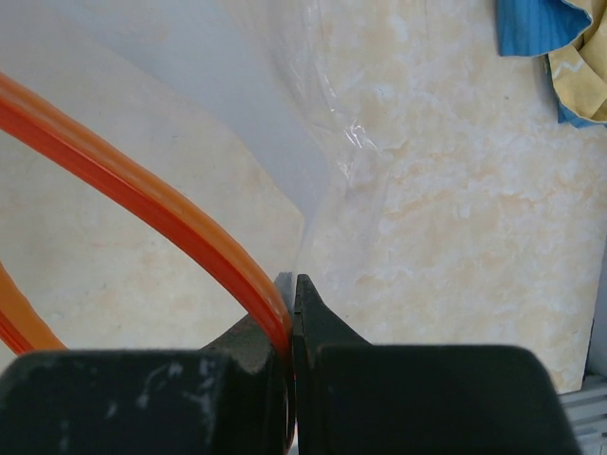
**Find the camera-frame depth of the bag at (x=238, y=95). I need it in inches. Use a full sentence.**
The z-distance from the camera to the bag at (x=238, y=95) is 12.0 inches.

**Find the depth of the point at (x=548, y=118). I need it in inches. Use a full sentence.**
The z-distance from the camera to the point at (x=548, y=118) is 15.3 inches.

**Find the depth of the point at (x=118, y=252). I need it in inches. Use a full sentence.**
The z-distance from the camera to the point at (x=118, y=252) is 11.9 inches.

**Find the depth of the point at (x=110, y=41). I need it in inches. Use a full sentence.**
The z-distance from the camera to the point at (x=110, y=41) is 10.8 inches.

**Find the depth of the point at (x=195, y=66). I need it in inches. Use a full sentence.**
The z-distance from the camera to the point at (x=195, y=66) is 11.5 inches.

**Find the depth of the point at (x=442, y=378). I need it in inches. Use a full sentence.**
The z-distance from the camera to the point at (x=442, y=378) is 1.3 inches.

